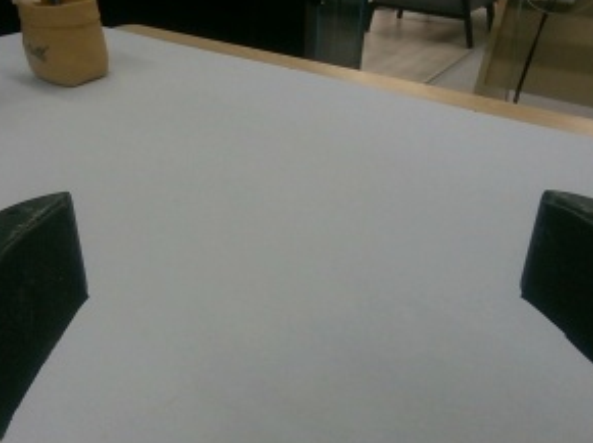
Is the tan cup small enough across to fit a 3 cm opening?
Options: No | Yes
No
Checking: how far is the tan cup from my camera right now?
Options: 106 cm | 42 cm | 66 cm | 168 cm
42 cm
